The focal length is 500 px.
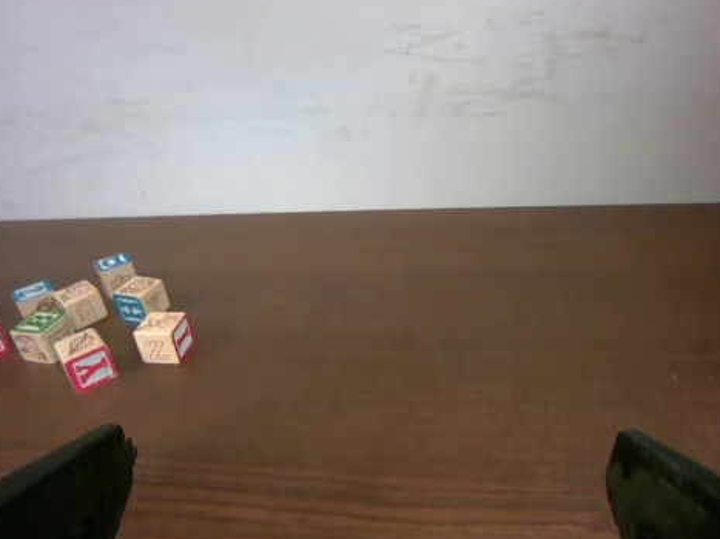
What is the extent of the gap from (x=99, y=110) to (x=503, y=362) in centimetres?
54.5

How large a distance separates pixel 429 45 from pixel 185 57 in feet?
0.890

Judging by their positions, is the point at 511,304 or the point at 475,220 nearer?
the point at 511,304

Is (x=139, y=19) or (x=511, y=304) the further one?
(x=139, y=19)

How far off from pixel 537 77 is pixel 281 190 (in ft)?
1.068

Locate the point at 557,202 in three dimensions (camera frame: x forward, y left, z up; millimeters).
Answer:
(610, -243, 83)

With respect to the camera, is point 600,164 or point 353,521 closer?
point 353,521

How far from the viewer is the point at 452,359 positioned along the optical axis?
0.376 m

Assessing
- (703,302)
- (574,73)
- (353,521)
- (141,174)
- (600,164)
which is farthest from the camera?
(141,174)

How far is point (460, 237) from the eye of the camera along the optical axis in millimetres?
553

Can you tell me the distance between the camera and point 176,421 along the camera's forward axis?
33.9 cm

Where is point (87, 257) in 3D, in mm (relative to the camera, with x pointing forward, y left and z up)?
(569, 309, 13)

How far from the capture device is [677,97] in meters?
0.537

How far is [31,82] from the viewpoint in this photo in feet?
1.939

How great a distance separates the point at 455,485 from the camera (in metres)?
0.281

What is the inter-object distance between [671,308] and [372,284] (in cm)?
25.9

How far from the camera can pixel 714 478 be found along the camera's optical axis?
7.1 cm

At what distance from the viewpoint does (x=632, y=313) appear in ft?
1.352

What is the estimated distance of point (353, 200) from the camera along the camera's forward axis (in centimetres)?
63.2

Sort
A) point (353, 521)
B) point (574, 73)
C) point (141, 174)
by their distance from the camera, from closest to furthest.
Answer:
point (353, 521)
point (574, 73)
point (141, 174)

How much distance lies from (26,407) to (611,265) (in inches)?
20.12

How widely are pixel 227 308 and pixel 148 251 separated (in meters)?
0.175

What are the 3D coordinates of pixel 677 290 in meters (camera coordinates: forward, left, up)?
(0.438, -0.283, -0.018)
